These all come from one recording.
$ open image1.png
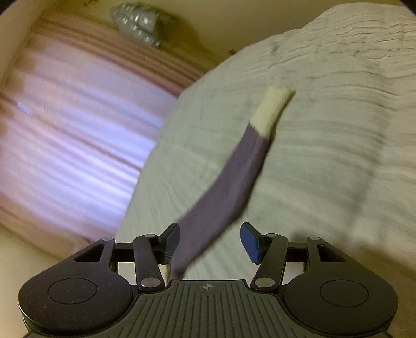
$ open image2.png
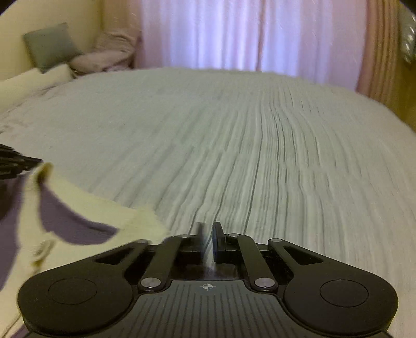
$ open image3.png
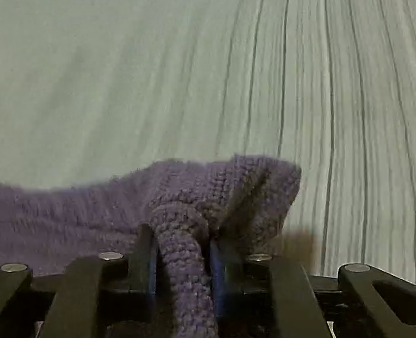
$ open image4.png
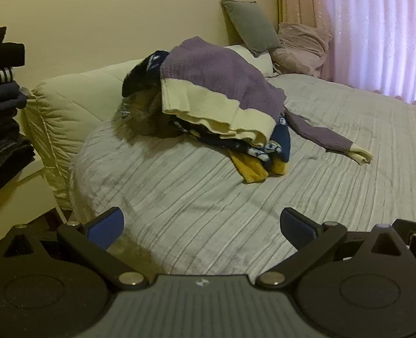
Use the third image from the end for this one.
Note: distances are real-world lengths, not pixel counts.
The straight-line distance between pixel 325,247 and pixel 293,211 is 5 centimeters.
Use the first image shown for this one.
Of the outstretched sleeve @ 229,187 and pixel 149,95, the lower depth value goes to the outstretched sleeve @ 229,187.
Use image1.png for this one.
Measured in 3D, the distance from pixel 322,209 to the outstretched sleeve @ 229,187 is 17 centimeters.
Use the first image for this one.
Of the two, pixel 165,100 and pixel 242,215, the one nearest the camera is pixel 242,215.
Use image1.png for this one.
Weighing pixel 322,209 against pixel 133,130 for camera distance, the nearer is pixel 322,209.
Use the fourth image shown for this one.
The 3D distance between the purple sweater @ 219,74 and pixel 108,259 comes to 55 centimeters.
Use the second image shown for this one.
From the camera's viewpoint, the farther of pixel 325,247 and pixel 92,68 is pixel 92,68.
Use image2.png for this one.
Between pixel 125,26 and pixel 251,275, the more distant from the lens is pixel 125,26.
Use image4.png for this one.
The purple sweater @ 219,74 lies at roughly 55 centimeters from the camera.
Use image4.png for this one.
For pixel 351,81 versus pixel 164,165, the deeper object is pixel 351,81.
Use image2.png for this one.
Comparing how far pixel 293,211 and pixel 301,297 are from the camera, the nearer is pixel 301,297.
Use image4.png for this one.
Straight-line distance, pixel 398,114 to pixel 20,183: 151 centimeters.
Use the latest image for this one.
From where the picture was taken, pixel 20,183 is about 45 centimeters away.
